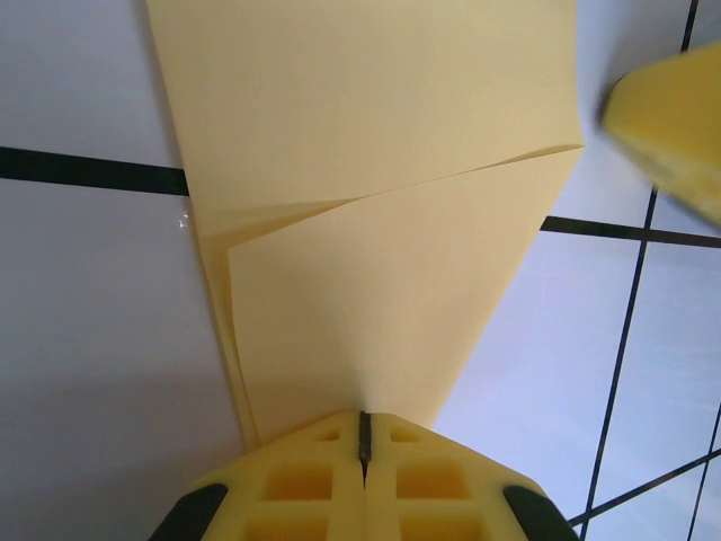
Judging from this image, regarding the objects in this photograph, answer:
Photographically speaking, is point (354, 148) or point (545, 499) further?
point (354, 148)

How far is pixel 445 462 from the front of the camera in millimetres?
70

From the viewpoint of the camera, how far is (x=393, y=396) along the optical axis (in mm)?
99

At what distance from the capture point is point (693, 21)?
0.132m

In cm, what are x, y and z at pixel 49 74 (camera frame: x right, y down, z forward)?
(-4.0, -2.6, 5.7)

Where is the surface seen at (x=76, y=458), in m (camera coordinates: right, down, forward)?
(-0.043, 0.028, 0.068)

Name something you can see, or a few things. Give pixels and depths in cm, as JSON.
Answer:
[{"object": "paper", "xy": [372, 225], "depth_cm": 8.7}]

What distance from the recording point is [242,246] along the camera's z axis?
0.075m

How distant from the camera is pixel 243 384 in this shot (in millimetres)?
80

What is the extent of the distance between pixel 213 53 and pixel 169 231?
28mm

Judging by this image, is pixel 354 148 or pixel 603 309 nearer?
pixel 354 148

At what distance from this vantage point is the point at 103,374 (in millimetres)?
67

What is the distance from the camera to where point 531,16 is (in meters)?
0.098

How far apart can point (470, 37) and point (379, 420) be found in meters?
0.079

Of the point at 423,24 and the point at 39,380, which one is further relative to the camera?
the point at 423,24

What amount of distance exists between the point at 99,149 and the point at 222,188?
0.018m

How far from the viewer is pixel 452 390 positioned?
10.8cm
